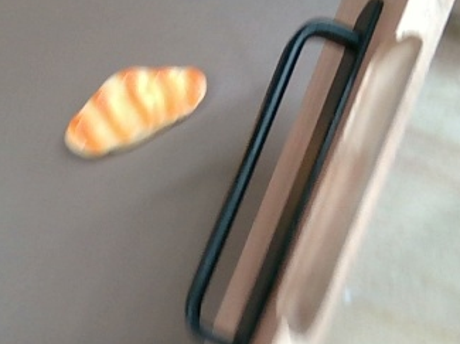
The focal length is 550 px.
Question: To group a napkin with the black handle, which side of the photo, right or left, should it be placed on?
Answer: right

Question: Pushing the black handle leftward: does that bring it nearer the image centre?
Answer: yes

